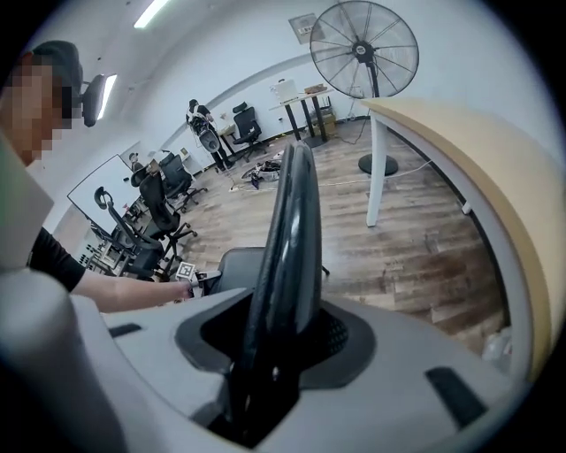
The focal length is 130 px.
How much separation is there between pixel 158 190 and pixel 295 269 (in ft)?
6.202

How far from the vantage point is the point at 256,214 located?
1415 millimetres

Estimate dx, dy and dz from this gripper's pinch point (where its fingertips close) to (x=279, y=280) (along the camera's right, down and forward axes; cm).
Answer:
(1.0, -2.5, -4.1)

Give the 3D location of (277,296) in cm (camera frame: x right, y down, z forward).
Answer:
(0.2, 3.7, 6.5)

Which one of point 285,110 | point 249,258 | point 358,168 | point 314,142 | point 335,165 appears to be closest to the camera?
point 249,258

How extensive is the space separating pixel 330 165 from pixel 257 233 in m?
1.152

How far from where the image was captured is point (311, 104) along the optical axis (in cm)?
207.4

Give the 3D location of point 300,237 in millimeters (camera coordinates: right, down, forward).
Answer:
(13, 5, 66)

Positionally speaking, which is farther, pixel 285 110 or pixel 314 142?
pixel 285 110

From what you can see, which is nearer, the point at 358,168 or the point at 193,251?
the point at 358,168

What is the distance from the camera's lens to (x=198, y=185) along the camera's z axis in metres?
3.202

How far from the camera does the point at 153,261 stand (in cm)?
103.7

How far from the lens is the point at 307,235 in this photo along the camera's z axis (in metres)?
0.066

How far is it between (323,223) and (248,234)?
0.705m

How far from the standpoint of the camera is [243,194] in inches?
71.26

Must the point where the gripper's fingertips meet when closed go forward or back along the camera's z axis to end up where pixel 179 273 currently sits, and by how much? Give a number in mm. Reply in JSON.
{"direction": "forward", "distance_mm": 370}

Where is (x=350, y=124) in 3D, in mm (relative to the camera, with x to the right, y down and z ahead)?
(1515, -2036, 2033)

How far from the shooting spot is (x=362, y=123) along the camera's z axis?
1.907 metres

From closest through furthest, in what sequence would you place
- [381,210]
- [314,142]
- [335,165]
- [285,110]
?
[381,210], [335,165], [314,142], [285,110]

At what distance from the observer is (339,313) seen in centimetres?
6.7

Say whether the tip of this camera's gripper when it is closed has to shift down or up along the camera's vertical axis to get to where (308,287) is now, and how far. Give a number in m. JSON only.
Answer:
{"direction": "up", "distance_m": 0.021}

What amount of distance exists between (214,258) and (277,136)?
3057 mm

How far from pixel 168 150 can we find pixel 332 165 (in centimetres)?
447.1

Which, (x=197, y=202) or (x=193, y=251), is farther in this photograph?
(x=197, y=202)

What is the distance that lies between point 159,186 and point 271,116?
105.90 inches

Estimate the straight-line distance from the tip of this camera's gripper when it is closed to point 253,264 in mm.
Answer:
465

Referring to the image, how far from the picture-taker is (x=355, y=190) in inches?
42.07
